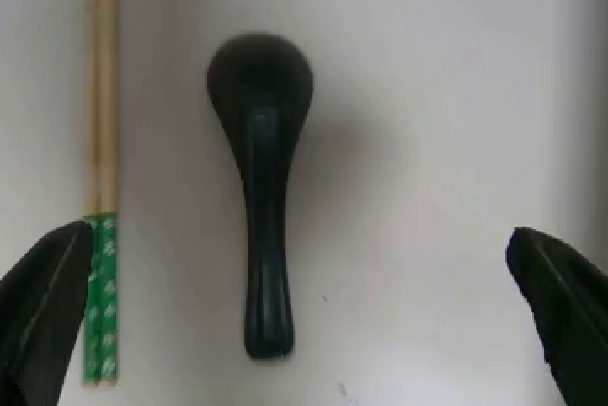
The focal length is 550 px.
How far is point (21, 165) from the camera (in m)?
0.251
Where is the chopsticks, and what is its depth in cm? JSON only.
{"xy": [105, 123], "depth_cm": 25.2}
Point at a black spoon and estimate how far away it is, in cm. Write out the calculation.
Location: (263, 172)
Endpoints: (260, 34), (260, 359)
Span in pixels = 359 - 34 = 325 px
True span ≈ 14.7 cm
Depth = focal length · true span / span in pixels = 550 · 14.7 / 325 = 24.9 cm
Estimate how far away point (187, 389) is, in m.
0.251
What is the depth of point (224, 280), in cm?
25.4
